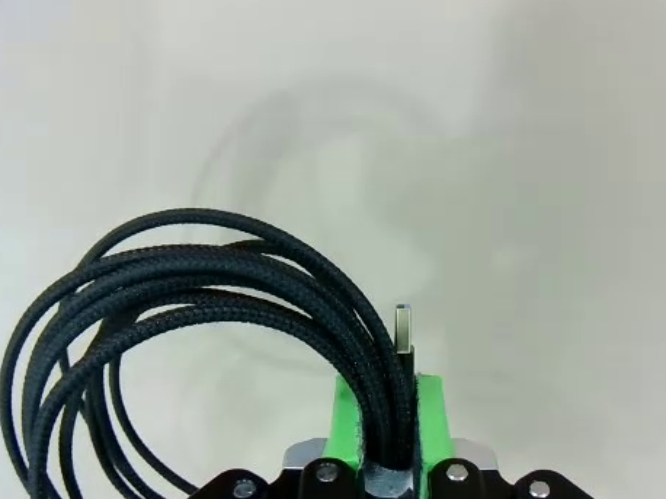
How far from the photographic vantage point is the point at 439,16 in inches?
8.35

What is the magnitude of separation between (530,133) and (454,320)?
0.092 metres

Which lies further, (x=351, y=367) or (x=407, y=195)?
(x=407, y=195)

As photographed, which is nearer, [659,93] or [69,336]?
[69,336]

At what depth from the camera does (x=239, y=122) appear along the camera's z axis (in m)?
0.236

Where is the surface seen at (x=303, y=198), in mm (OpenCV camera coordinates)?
(-14, -23, 239)

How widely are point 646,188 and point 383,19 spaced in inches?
5.59

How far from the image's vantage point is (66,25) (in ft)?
0.784

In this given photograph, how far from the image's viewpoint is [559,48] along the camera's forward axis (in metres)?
0.206

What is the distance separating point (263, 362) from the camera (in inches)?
10.22

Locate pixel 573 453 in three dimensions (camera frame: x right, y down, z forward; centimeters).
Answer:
(12.6, 10.8, 24.5)

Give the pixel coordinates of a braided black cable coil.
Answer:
[172,297]

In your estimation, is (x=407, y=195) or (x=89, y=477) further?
(x=89, y=477)

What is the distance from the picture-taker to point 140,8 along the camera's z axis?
0.231 metres

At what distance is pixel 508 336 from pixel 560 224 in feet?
0.191

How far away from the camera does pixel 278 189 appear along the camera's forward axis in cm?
23.9

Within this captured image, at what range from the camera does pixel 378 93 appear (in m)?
0.224

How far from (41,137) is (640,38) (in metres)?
0.304
